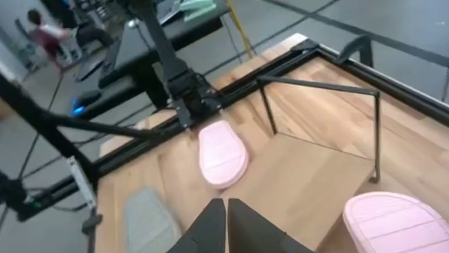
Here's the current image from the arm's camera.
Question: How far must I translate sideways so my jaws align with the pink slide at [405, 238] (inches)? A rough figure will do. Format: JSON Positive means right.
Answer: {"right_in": 10}

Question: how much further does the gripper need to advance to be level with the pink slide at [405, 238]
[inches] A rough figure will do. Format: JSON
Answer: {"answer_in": 8}

